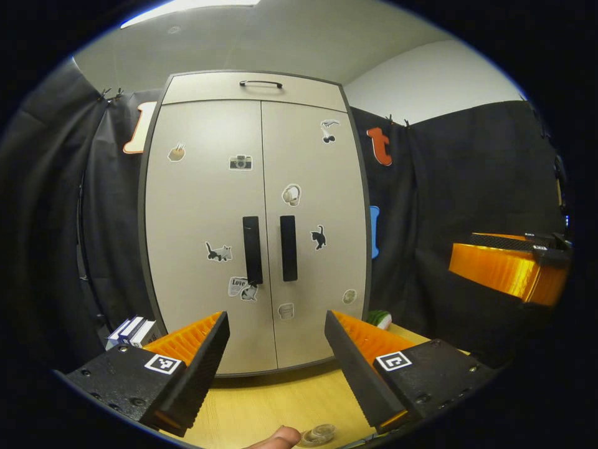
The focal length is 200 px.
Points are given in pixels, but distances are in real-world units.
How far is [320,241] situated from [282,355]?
337 mm

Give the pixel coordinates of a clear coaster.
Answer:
(316, 434)

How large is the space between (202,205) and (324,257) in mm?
277

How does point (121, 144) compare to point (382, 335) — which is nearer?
point (382, 335)

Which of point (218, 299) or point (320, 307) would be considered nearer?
point (218, 299)

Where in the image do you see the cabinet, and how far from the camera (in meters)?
(256, 218), 0.347 meters

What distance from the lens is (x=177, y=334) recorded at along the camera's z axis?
0.09 m

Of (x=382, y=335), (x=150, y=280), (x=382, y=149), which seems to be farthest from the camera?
(x=382, y=149)

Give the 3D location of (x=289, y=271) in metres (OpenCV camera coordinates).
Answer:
(-0.016, 0.103, 0.374)

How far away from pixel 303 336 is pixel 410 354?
1.369 ft

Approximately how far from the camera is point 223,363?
1.133 feet

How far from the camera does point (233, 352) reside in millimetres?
352

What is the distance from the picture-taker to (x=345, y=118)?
1.493ft

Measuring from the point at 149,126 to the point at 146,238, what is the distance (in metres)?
0.28

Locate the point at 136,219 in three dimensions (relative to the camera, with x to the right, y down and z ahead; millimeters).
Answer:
(-580, -26, 544)

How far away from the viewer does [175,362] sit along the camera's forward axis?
5.6cm

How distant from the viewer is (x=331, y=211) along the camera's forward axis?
16.86 inches

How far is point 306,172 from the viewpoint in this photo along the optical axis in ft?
1.35

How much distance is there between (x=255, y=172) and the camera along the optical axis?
37.4 centimetres
